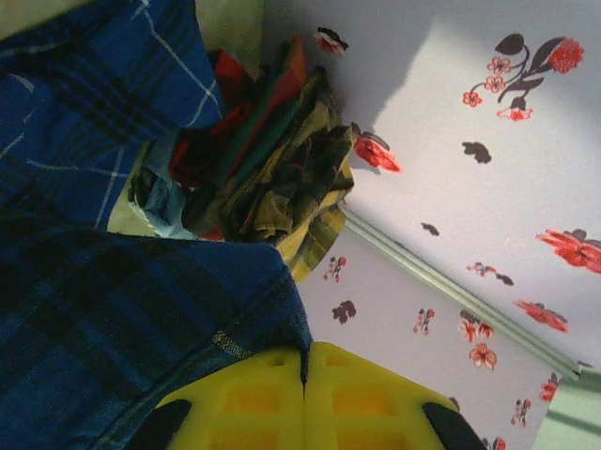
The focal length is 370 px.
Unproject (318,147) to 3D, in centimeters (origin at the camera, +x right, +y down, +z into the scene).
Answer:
(1.9, -8.1, 38.9)

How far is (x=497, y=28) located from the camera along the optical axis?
32.3 centimetres

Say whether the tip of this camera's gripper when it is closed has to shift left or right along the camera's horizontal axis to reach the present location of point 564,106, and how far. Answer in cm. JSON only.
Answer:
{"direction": "right", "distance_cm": 25.3}

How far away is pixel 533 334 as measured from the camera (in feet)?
2.93

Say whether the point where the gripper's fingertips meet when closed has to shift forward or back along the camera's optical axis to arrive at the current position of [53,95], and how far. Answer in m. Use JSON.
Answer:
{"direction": "forward", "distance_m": 0.127}

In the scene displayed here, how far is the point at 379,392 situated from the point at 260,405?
0.073 ft

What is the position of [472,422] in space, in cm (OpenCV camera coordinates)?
(39.3, 45.2, 83.4)

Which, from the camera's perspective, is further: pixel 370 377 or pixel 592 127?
pixel 592 127

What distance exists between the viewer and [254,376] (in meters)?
0.07

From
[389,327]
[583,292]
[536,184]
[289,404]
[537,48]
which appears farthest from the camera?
[389,327]

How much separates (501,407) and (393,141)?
711mm

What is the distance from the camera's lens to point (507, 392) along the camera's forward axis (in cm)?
85.9

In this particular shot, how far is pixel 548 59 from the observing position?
1.056 ft

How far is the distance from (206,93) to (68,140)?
0.12 metres

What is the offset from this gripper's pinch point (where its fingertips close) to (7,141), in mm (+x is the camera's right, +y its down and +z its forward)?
(-173, -79, 119)

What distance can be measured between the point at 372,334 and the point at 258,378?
819mm

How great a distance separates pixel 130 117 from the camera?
0.28m

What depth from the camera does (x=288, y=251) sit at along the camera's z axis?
1.359 feet

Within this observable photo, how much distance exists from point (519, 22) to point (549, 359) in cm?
86.8

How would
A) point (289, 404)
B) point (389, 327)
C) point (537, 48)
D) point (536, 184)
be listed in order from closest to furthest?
point (289, 404) → point (537, 48) → point (536, 184) → point (389, 327)

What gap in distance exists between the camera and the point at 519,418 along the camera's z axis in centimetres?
85.0

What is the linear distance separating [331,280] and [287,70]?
566mm

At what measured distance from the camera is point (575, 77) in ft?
1.06

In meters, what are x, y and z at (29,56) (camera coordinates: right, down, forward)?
(-0.150, -0.093, 0.203)

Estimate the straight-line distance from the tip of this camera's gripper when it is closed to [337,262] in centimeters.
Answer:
77.3

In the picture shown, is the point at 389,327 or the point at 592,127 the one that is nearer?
the point at 592,127

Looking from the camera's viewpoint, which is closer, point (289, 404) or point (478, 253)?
point (289, 404)
